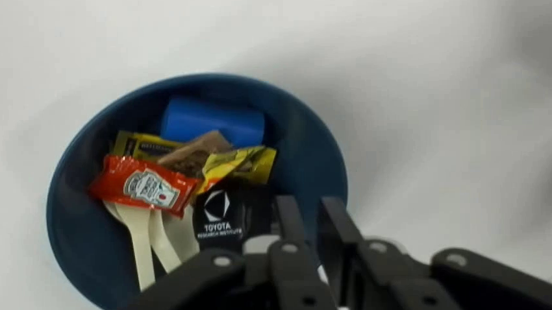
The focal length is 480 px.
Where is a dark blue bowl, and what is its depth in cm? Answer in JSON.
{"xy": [89, 237], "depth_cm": 29.4}
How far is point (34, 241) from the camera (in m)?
0.34
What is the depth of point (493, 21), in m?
0.32
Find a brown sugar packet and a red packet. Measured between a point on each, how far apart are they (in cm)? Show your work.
Brown sugar packet: at (184, 161), depth ≈ 29.3 cm
Red packet: at (135, 183), depth ≈ 28.7 cm
Gap in the image plane ≈ 3.2 cm
Depth gap = 29.3 − 28.7 = 0.6 cm
Total distance = √(gap in the image plane² + depth gap²) = √(3.2² + 0.6²) = 3.3 cm
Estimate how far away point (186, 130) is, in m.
0.28
